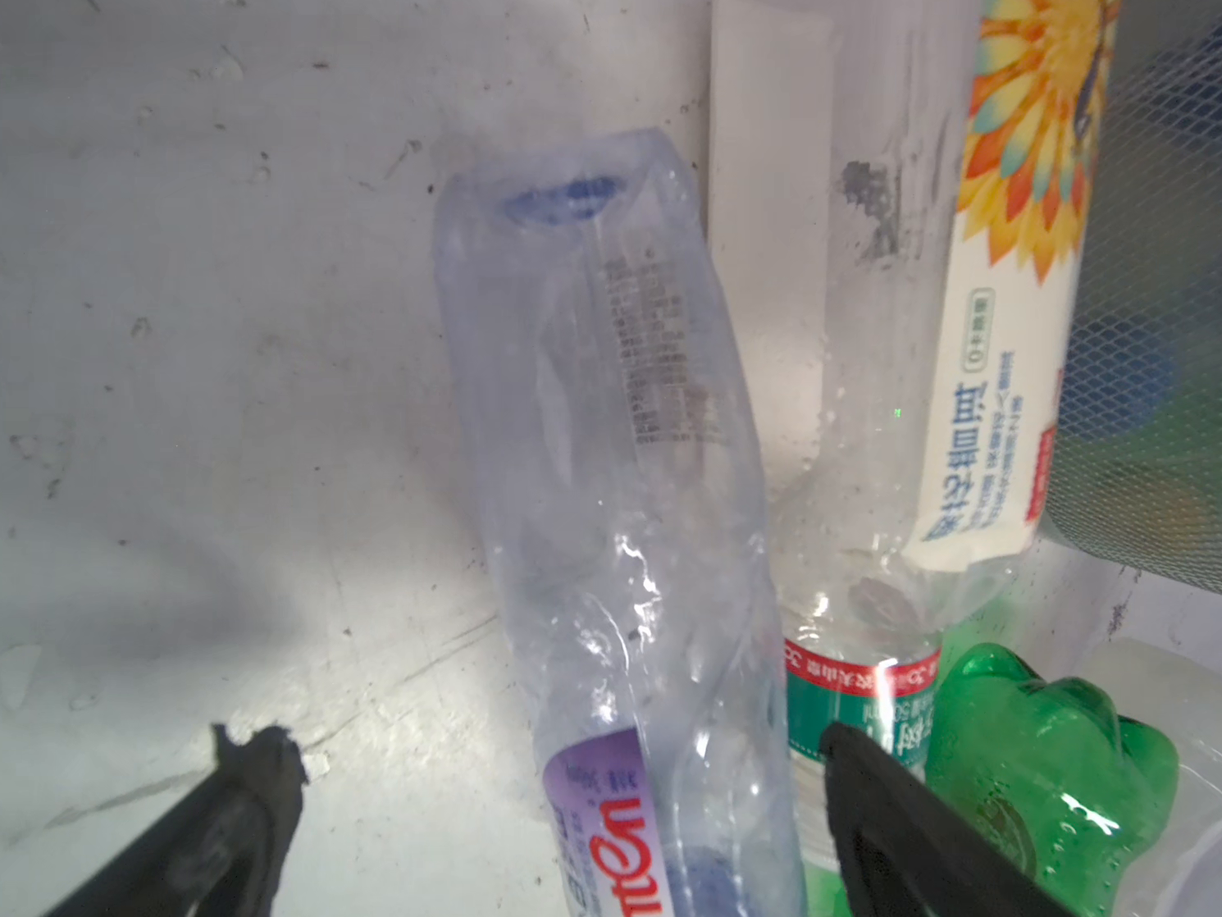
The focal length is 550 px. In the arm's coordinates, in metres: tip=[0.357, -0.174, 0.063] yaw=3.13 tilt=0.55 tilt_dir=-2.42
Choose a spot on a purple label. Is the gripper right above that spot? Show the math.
Purple label: at (599, 791)
Where the gripper would land: (557, 742)
Error right in the image ≈ 0.007 m
Error up in the image ≈ -0.009 m
Image right, in the arm's axes = (cos(yaw), sin(yaw)) = (cos(3.13), sin(3.13)) = (-1.000, 0.012)
Image up, in the arm's axes = (-sin(yaw), cos(yaw)) = (-0.012, -1.000)
Move = error right × image right + error up × image up = 0.007 × (-1.000, 0.012) + (-0.009) × (-0.012, -1.000) = (-0.007, 0.009) m
New position = tip + move = (0.357, -0.174) + (-0.007, 0.009) = (0.350, -0.165) m
Distance to move = √((-0.007)² + 0.009²) = 0.011 m
Lined up (within 0.02 m)? 0.011 < 0.02, so yes
